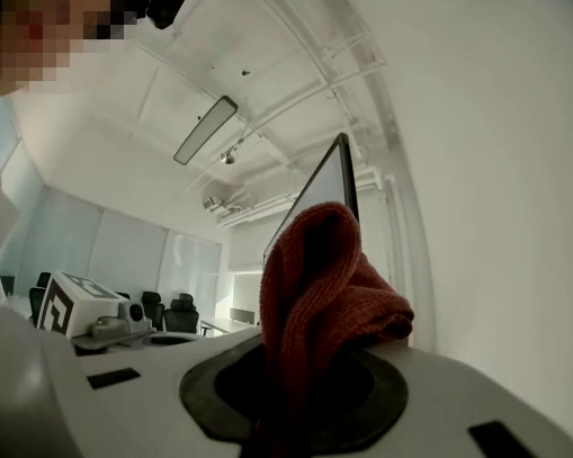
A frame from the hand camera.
Compared with point <277, 132>, is the dark red cloth closer to the camera? yes
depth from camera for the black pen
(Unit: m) I can't answer that: there isn't a black pen in the photo.
